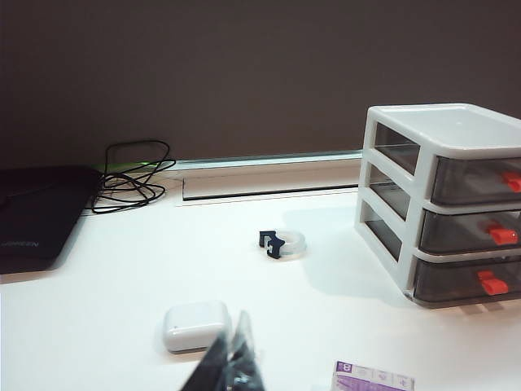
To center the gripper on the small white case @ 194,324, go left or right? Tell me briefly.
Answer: To reach the small white case @ 194,324, the hand has to go left.
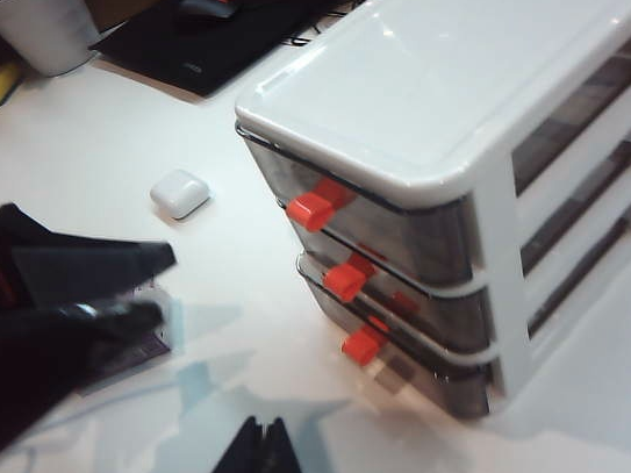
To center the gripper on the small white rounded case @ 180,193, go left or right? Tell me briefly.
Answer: To reach the small white rounded case @ 180,193, the hand has to go left.
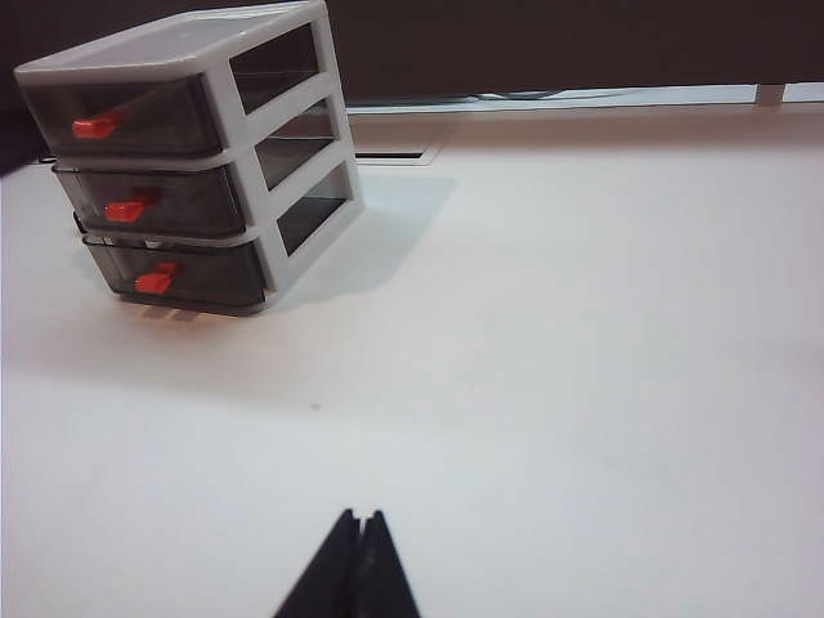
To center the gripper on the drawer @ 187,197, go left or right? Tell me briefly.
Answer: To reach the drawer @ 187,197, the hand has to go left.
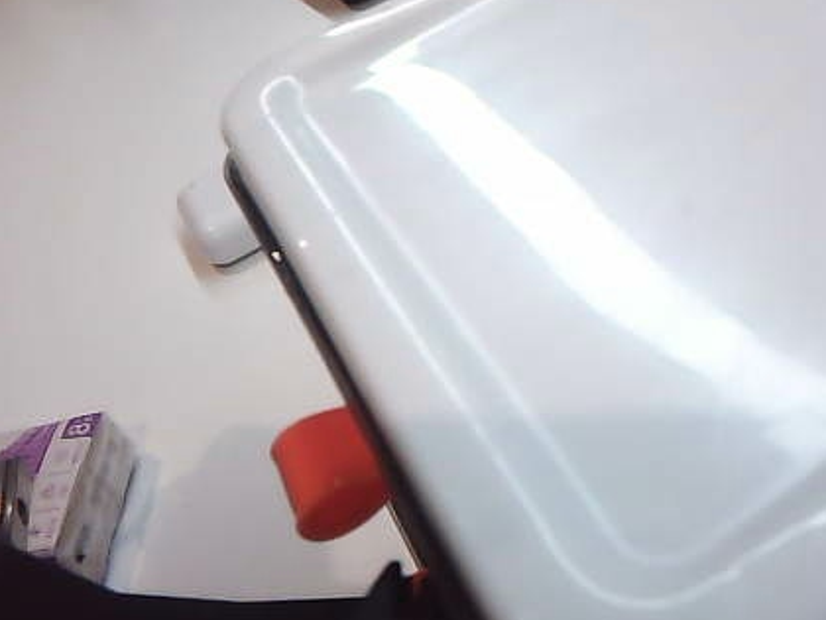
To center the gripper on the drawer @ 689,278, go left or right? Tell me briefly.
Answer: To reach the drawer @ 689,278, the hand has to go right.
